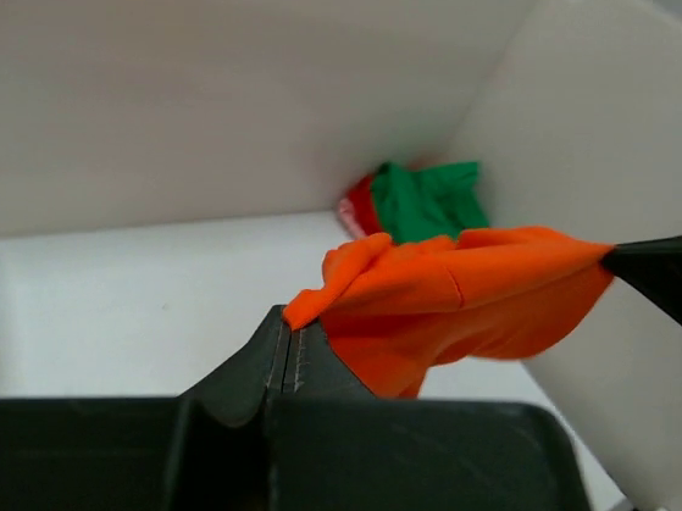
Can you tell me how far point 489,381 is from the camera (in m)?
0.851

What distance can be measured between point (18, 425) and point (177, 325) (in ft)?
2.268

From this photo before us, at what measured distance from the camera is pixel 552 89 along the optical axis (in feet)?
2.896

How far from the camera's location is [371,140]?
93.4 centimetres

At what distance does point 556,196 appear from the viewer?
907mm

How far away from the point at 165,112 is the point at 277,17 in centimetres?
20.3

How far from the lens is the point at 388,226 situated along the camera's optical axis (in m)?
0.957

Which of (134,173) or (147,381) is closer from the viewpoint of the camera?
(147,381)

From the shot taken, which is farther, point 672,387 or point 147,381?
point 672,387

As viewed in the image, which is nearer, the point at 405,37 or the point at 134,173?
the point at 134,173

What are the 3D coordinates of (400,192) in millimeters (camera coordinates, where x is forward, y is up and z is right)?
(990, 129, 121)

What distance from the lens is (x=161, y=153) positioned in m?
0.708

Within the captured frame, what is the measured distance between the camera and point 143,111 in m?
0.645

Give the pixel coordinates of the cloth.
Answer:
(456, 290)

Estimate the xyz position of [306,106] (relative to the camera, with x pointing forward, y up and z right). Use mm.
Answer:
(788, 244, -57)

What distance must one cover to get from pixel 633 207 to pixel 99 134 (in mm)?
828

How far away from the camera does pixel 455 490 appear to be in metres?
0.031

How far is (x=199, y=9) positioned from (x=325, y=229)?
47.8 centimetres
